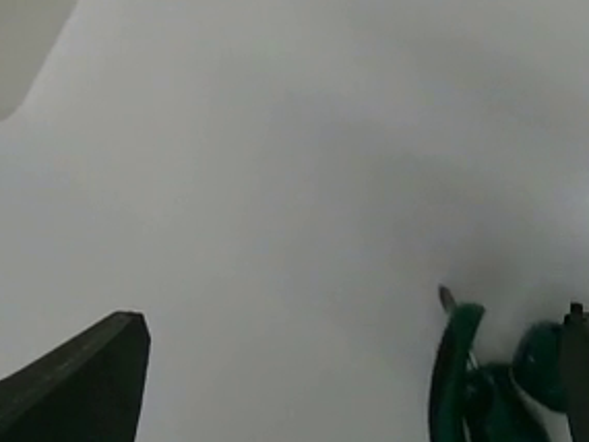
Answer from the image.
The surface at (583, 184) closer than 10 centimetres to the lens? Nope.
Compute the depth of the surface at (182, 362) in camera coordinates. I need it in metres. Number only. 0.418
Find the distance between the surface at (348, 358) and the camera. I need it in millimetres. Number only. 376
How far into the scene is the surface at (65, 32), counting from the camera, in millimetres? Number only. 449
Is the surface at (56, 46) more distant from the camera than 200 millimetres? Yep.
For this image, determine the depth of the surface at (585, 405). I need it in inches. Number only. 5.1
